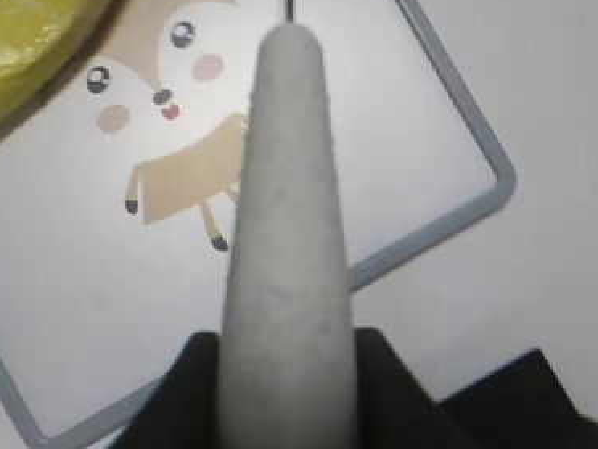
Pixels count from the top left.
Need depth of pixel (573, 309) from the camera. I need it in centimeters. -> 31.5 centimeters or so.
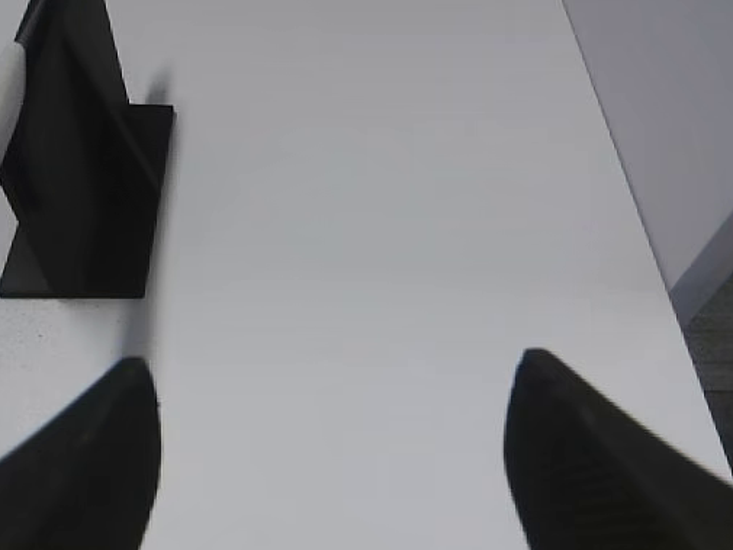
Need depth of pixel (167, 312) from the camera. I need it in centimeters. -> 39.2 centimeters or so.
